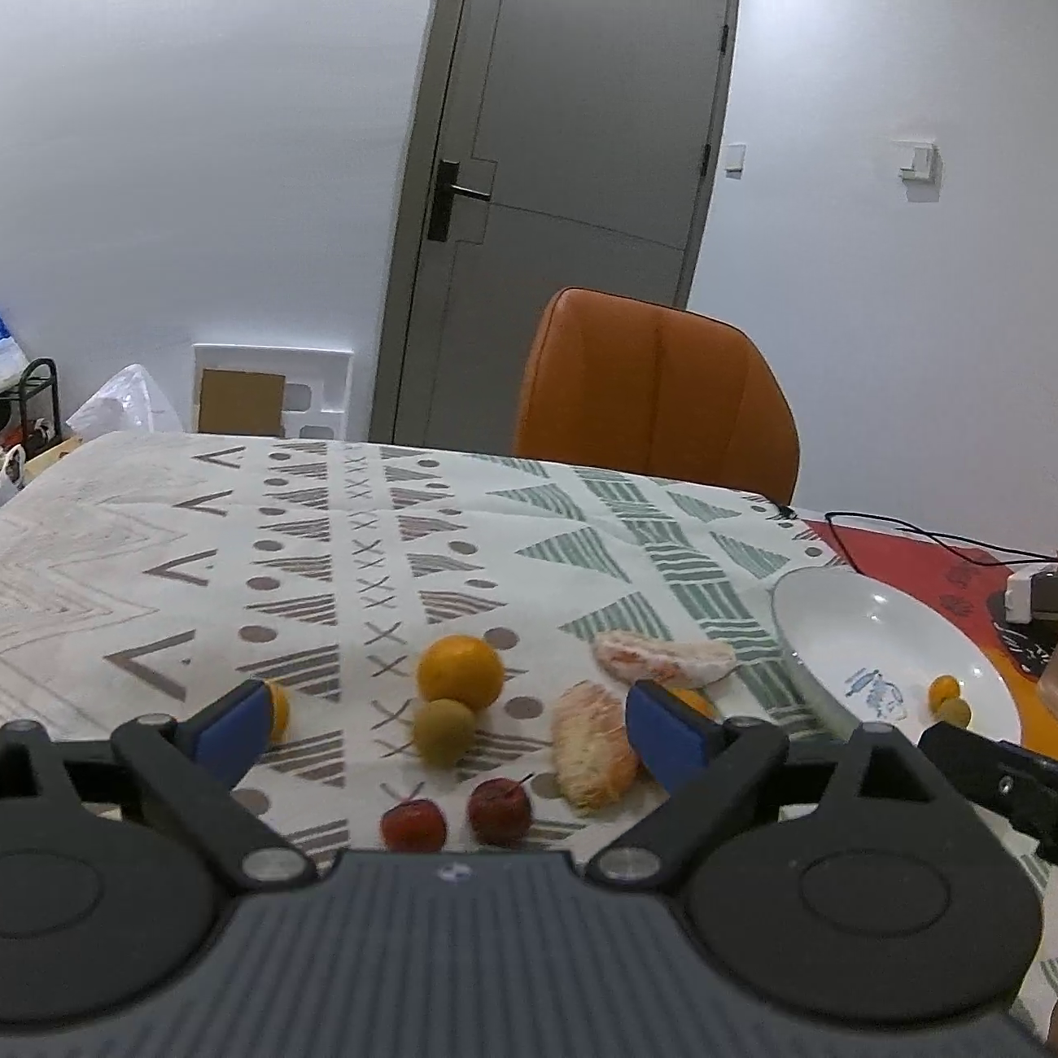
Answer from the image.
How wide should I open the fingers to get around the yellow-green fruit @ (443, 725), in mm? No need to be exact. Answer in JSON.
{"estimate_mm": 26}

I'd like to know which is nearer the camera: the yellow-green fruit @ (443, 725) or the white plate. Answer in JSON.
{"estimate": "yellow-green fruit"}

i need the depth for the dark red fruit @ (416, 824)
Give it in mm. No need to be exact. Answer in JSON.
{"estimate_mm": 197}

